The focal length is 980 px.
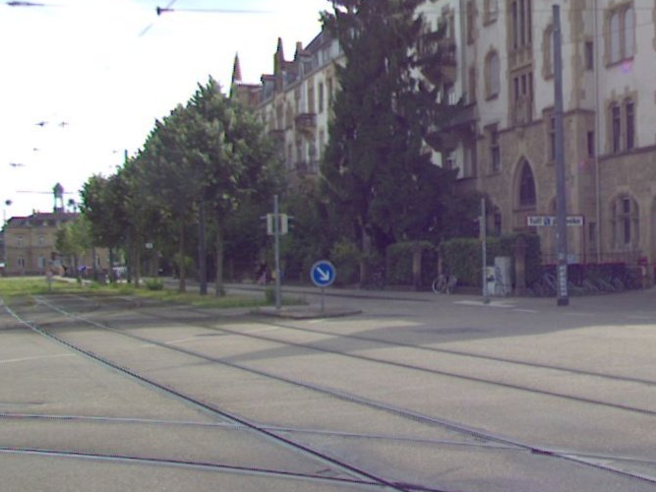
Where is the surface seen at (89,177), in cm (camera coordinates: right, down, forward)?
(-1687, -482, 7634)

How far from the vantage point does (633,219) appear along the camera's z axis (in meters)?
37.4

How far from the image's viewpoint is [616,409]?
30.1ft

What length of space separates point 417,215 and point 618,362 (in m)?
37.5

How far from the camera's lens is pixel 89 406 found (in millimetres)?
11156

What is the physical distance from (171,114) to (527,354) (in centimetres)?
3593

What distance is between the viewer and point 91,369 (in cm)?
1537

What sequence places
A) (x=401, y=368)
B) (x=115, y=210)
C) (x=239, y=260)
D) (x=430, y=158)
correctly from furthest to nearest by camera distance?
(x=239, y=260)
(x=115, y=210)
(x=430, y=158)
(x=401, y=368)

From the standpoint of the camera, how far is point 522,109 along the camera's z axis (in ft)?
143

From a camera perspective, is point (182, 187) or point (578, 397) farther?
point (182, 187)

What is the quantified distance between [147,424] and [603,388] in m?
4.80

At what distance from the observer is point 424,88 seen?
166 ft

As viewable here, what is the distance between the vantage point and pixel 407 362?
14594 mm

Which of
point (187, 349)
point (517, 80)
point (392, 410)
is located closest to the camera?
point (392, 410)

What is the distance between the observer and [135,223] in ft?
186

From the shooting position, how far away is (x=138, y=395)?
11825 millimetres

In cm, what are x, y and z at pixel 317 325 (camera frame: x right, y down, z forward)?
(-19, 188, 2450)

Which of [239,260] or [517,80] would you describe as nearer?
[517,80]

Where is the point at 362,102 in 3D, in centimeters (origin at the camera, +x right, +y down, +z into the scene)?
(177, -669, 4787)

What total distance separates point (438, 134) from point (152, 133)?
52.6 ft

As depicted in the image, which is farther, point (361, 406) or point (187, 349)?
point (187, 349)

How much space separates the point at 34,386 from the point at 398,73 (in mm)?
38322

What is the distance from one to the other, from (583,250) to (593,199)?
13.6 ft
